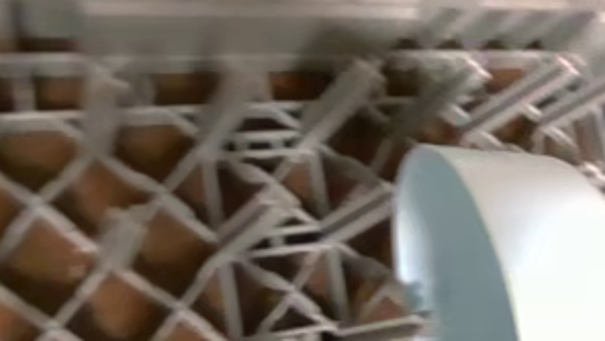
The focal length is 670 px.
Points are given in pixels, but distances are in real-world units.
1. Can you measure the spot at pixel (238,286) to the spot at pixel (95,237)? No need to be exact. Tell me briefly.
Approximately 3 inches.
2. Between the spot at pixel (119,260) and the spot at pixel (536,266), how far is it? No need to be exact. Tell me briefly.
7 inches
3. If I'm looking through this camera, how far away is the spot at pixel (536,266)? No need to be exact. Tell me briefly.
Somewhere near 7 inches.
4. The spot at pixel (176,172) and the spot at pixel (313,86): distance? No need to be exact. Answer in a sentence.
That's roughly 4 inches.
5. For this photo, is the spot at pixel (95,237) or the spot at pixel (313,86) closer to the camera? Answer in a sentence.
That's the spot at pixel (95,237).
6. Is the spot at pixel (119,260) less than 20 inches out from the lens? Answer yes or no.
Yes
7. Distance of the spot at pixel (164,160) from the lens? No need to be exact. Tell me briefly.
Maybe 13 inches.
